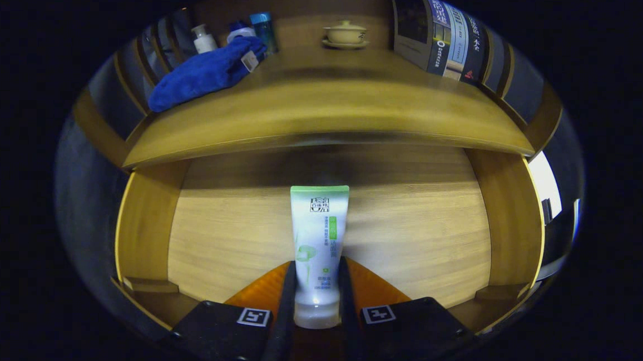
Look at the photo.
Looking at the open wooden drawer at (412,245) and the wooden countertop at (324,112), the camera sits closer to the wooden countertop.
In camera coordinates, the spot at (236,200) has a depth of 9.4 inches.
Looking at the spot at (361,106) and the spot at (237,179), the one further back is the spot at (237,179).
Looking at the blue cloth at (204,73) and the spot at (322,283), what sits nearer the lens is the spot at (322,283).
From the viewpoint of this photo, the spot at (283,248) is 7.8 inches away.
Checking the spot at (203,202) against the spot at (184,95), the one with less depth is the spot at (184,95).
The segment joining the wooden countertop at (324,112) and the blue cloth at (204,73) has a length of 6.7 inches.
